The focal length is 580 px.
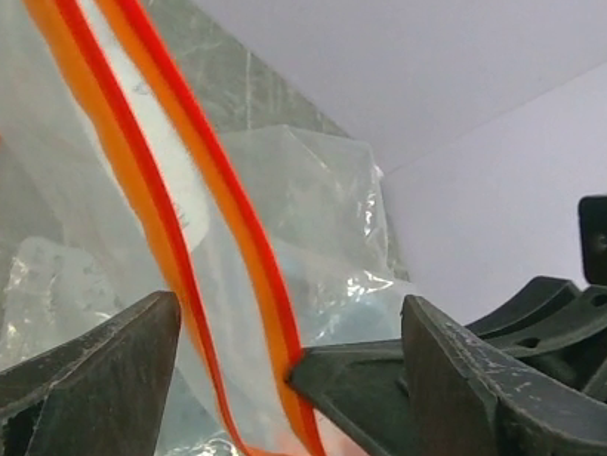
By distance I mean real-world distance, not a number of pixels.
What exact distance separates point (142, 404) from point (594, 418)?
8.7cm

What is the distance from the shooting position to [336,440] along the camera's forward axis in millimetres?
195

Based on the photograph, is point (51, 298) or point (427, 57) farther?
point (427, 57)

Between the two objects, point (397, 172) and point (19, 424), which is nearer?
point (19, 424)

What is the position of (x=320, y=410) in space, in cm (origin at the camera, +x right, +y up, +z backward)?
(0.5, -5.9, -18.5)

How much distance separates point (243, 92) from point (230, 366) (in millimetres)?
509

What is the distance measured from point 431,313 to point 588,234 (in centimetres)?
15.7

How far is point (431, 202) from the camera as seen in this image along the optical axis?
949 millimetres

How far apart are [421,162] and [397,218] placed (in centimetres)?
10.4

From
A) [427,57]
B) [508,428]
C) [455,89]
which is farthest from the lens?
[455,89]

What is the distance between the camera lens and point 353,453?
0.20 metres

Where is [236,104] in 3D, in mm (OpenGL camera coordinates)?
(-72, 133, -627)

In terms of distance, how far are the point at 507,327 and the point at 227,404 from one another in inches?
4.16

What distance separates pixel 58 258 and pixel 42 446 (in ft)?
0.91

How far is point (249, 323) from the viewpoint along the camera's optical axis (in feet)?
0.61

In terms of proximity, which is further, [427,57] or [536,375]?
[427,57]

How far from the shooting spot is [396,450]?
18.4 centimetres

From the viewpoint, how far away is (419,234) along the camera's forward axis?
0.94 metres

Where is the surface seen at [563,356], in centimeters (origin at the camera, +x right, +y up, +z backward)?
(8.9, -4.4, -19.5)

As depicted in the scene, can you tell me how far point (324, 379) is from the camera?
185 mm

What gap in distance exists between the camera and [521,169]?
2.885ft

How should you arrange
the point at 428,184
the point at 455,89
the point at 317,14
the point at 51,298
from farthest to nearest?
1. the point at 428,184
2. the point at 455,89
3. the point at 317,14
4. the point at 51,298

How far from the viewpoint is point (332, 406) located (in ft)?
0.60
